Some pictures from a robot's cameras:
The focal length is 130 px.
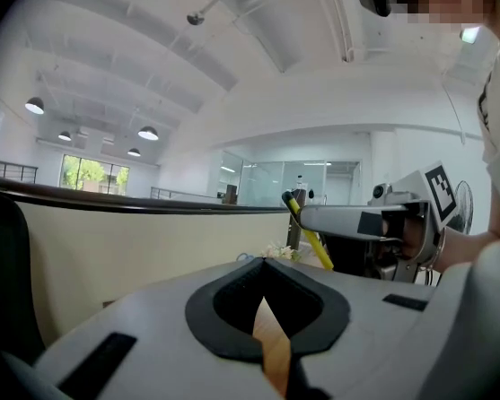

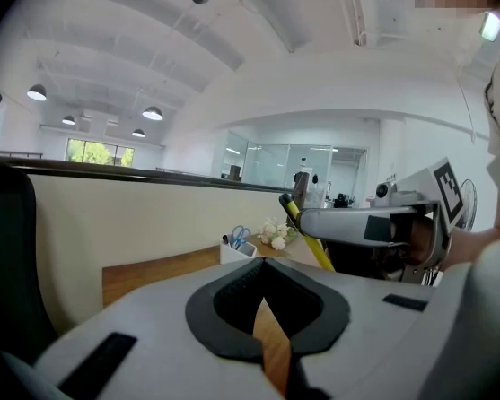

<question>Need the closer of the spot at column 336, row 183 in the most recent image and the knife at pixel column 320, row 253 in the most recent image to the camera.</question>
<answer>the knife at pixel column 320, row 253 in the most recent image</answer>
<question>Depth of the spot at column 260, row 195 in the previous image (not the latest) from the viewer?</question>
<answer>4.3 metres</answer>
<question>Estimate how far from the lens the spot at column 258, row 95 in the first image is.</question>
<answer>2.3 metres</answer>
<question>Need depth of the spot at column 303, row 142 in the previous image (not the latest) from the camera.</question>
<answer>3.4 metres</answer>
